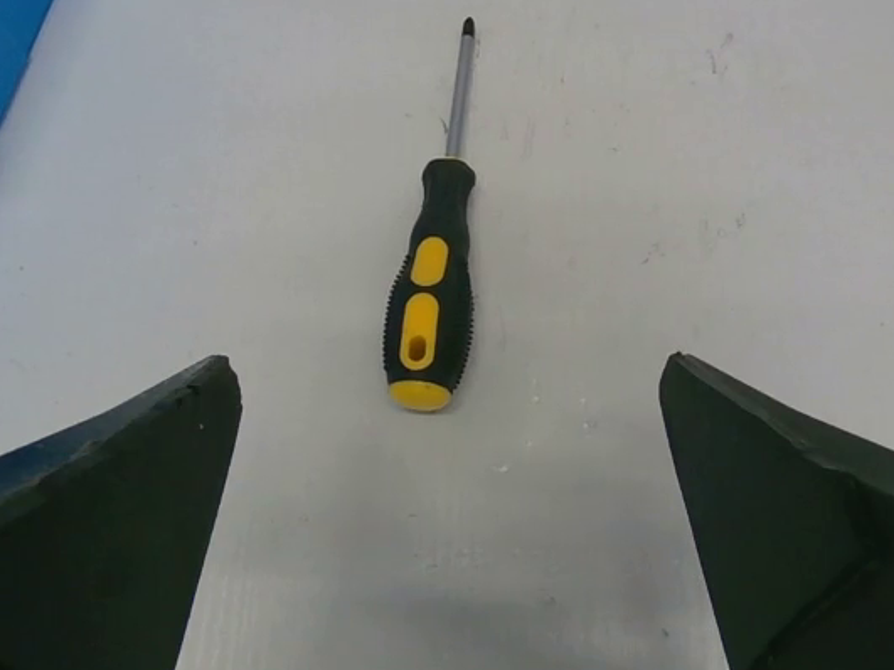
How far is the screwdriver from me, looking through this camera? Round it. I'd say 0.21 metres.
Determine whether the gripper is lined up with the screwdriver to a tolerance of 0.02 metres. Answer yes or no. No
